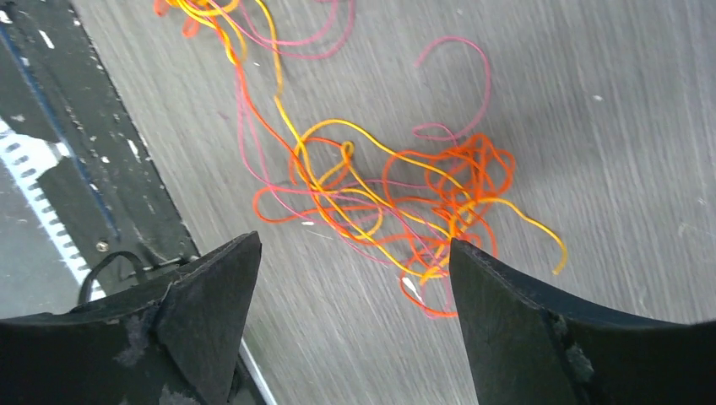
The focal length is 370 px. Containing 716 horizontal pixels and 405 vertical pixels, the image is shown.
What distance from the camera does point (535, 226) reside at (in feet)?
0.76

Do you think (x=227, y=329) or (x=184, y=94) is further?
(x=184, y=94)

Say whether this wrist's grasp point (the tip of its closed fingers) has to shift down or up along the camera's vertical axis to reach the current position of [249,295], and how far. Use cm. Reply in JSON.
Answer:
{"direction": "down", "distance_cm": 1.8}

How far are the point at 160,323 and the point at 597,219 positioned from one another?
0.24 m

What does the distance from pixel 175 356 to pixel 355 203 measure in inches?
6.91

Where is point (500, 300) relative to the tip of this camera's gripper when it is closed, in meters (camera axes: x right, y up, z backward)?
(0.040, -0.009, 0.053)

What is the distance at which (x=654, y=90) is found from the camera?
0.20 meters

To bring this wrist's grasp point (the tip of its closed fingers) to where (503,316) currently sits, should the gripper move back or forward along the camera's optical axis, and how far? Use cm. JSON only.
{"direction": "back", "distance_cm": 5.6}

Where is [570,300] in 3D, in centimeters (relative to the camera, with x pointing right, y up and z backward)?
(4.9, -2.2, -8.4)

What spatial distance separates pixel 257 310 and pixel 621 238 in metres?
0.26

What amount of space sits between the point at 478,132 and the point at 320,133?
0.10m

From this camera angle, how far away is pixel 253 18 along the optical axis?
0.740 feet

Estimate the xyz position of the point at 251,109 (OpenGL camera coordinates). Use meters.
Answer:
(-0.073, 0.063, -0.244)

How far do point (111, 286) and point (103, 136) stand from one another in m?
0.13

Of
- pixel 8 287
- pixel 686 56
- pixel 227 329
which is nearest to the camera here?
pixel 227 329

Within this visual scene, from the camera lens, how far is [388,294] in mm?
267

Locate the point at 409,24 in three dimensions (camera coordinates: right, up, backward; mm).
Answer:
(28, 104, -211)

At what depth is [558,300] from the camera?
8.3cm

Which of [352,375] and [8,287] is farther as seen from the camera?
[8,287]

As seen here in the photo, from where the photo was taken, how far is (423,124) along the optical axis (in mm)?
226

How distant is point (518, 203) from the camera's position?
0.23m

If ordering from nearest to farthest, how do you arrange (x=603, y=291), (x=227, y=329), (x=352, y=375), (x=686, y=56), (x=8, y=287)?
(x=227, y=329) → (x=686, y=56) → (x=603, y=291) → (x=352, y=375) → (x=8, y=287)

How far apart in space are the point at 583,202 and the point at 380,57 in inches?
6.00

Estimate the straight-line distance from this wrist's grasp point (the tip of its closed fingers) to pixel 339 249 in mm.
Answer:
116

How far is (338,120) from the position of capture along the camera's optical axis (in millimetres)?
234

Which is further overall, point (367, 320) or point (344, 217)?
point (367, 320)

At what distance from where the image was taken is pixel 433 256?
0.25m
